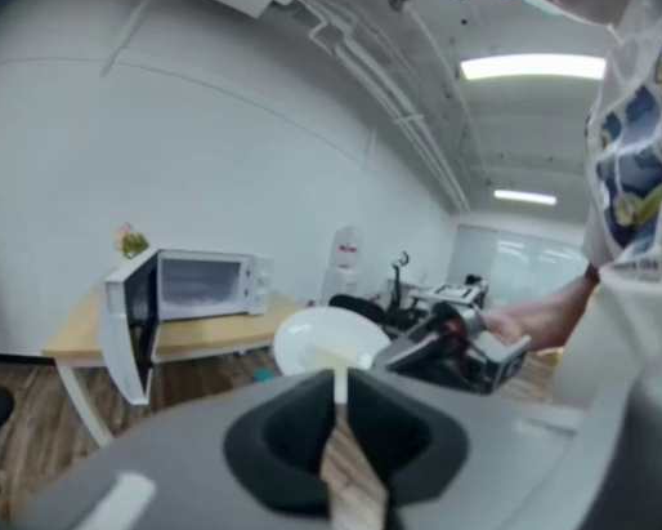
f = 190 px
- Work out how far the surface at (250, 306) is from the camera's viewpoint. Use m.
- 0.72 m
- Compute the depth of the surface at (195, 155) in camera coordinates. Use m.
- 1.10 m
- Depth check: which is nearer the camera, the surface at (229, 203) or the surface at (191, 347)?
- the surface at (191, 347)
